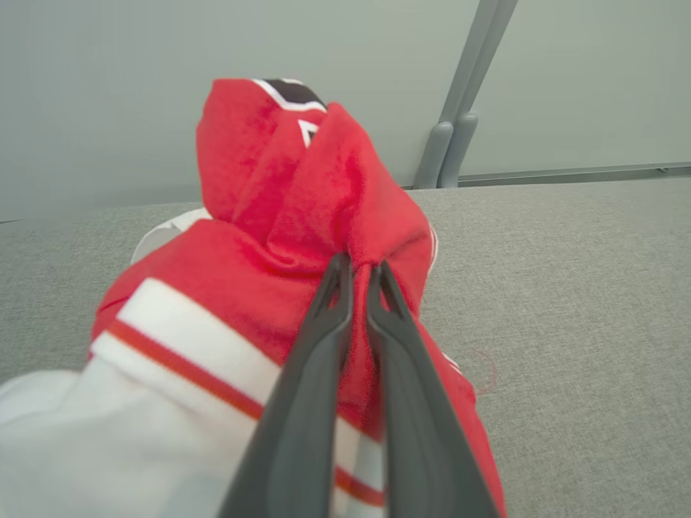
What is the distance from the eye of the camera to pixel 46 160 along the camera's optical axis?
47.1 cm

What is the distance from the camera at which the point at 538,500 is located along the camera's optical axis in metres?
0.184

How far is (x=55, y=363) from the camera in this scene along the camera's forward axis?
0.650 ft

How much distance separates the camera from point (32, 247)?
0.248 m

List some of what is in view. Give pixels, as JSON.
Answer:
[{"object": "garment", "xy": [290, 216]}]

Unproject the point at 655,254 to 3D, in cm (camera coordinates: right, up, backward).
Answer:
(27.0, 0.4, -29.5)

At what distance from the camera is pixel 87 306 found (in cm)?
21.9

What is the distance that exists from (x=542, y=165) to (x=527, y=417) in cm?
69.1

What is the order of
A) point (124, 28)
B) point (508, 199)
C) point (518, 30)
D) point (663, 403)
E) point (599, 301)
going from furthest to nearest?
1. point (518, 30)
2. point (124, 28)
3. point (508, 199)
4. point (599, 301)
5. point (663, 403)

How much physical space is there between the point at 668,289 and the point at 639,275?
0.078 feet

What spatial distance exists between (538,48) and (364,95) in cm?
28.0

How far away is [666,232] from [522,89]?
0.364 meters

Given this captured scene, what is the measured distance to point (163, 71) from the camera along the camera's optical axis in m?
0.414

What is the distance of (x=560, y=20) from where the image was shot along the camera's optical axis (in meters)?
0.482

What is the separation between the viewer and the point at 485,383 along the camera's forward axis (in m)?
0.215

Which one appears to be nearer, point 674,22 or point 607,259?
point 607,259

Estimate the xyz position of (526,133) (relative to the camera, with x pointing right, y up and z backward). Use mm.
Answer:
(347, 241, -656)

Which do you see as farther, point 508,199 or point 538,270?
point 508,199
